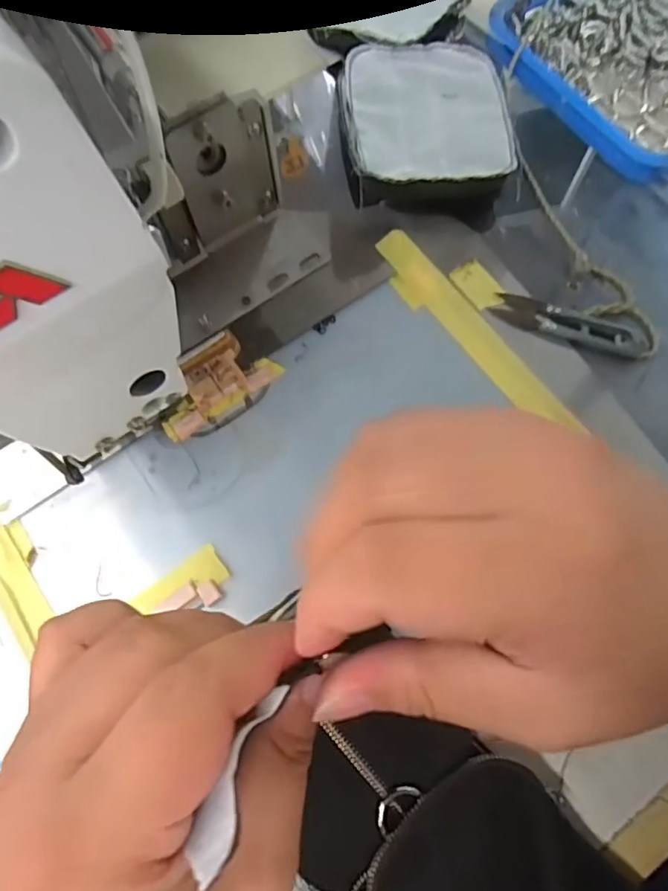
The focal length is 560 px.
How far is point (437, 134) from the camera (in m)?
0.410
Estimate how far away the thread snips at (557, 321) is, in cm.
38.5
